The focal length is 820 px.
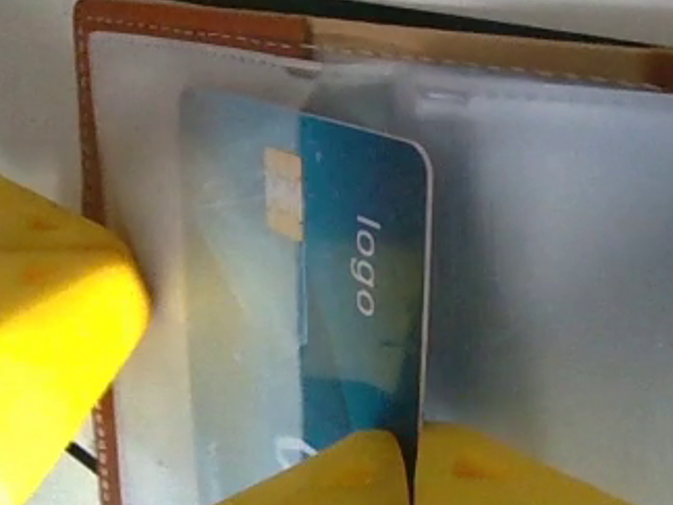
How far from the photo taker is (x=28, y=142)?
0.17 m

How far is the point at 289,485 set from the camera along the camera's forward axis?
0.261 ft

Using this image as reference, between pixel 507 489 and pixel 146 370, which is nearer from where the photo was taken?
pixel 507 489

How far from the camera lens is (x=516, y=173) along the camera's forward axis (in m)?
0.09

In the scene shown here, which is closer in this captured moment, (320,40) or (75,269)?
(320,40)

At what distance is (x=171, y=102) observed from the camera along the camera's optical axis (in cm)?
12.4

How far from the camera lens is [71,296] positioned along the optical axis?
0.404 feet

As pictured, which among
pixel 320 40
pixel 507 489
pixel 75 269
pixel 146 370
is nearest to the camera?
pixel 507 489

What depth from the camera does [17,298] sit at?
119 millimetres

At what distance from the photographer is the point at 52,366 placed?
12.4 centimetres

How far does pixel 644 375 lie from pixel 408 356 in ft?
0.08

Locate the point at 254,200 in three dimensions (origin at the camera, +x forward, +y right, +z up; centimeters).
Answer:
(11.4, -1.1, 0.7)

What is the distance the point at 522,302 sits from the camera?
0.09 meters

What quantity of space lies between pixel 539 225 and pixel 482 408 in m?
0.03

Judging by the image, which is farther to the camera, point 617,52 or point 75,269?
point 75,269

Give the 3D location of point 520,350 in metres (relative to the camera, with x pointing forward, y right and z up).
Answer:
(0.093, 0.021, -0.011)

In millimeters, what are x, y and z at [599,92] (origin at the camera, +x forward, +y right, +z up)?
(79, 26, 16)

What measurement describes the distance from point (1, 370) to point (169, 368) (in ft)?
0.10

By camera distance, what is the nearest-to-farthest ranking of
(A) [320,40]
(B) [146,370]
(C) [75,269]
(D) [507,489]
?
(D) [507,489] < (A) [320,40] < (C) [75,269] < (B) [146,370]

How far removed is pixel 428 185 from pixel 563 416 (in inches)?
1.17

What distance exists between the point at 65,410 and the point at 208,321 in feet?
0.08

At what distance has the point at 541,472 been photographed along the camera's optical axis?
0.08 metres

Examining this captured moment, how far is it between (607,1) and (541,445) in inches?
1.96
